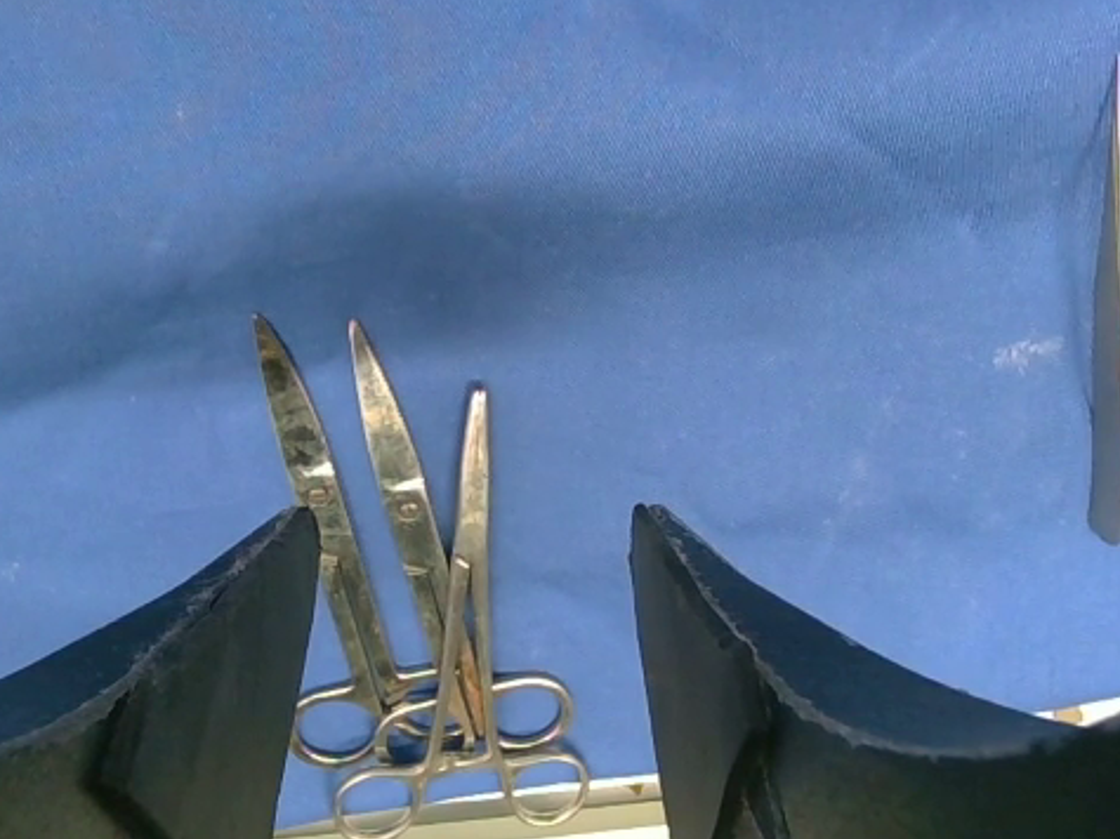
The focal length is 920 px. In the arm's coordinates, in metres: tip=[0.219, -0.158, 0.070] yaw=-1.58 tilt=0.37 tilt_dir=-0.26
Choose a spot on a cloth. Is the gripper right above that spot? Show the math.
Cloth: at (677, 116)
Going straight down, the gripper lands at: (461, 362)
Offset right in the image ≈ 0.040 m
Offset up in the image ≈ 0.054 m
Image right, in the arm's axes = (cos(yaw), sin(yaw)) = (cos(-1.58), sin(-1.58)) = (-0.009, -1.000)
Image up, in the arm's axes = (-sin(yaw), cos(yaw)) = (1.000, -0.009)
Move = offset right × image right + offset up × image up = 0.040 × (-0.009, -1.000) + 0.054 × (1.000, -0.009) = (0.054, -0.040) m
Goal = tip + move = (0.219, -0.158) + (0.054, -0.040) = (0.273, -0.198) m
Distance to move = √(0.054² + (-0.040)²) = 0.067 m
Lined up (within 0.02 m)? 0.067 ≥ 0.02, so no
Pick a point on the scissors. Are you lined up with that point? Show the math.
Scissors: at (498, 752)
Going straight down, the gripper lands at: (461, 362)
Offset right in the image ≈ 0.007 m
Offset up in the image ≈ -0.118 m
Image right, in the arm's axes = (cos(yaw), sin(yaw)) = (cos(-1.58), sin(-1.58)) = (-0.009, -1.000)
Image up, in the arm's axes = (-sin(yaw), cos(yaw)) = (1.000, -0.009)
Move = offset right × image right + offset up × image up = 0.007 × (-0.009, -1.000) + (-0.118) × (1.000, -0.009) = (-0.118, -0.006) m
Goal = tip + move = (0.219, -0.158) + (-0.118, -0.006) = (0.101, -0.164) m
Distance to move = √((-0.118)² + (-0.006)²) = 0.118 m
Lined up (within 0.02 m)? 0.118 ≥ 0.02, so no
